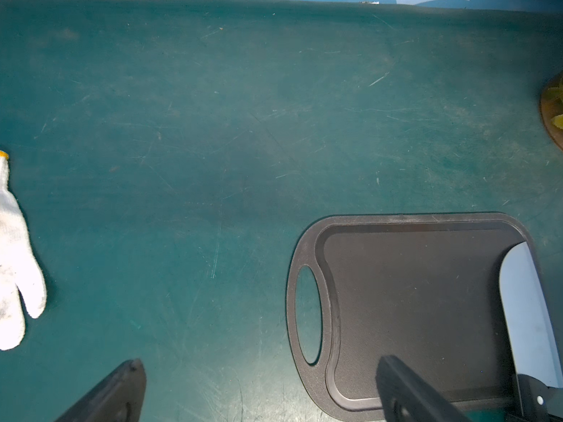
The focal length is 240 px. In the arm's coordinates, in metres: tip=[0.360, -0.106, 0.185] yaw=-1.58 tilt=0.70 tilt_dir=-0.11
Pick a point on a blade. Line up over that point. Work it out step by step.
Blade: pixel (531, 334)
Spot straight below the gripper: (249, 306)
Gap right in the picture ≈ 0.326 m
Gap up in the picture ≈ -0.032 m
Picture right, in the arm's axes = (cos(yaw), sin(yaw)) = (cos(-1.58), sin(-1.58)) = (-0.009, -1.000)
Picture up, in the arm's axes = (-sin(yaw), cos(yaw)) = (1.000, -0.009)
Move = gap right × picture right + gap up × picture up = 0.326 × (-0.009, -1.000) + (-0.032) × (1.000, -0.009) = (-0.035, -0.326) m
Target = tip + move = (0.360, -0.106) + (-0.035, -0.326) = (0.325, -0.432) m
Distance to move = √((-0.035)² + (-0.326)²) = 0.328 m
Lined up already (within 0.02 m)? 0.328 ≥ 0.02, so no
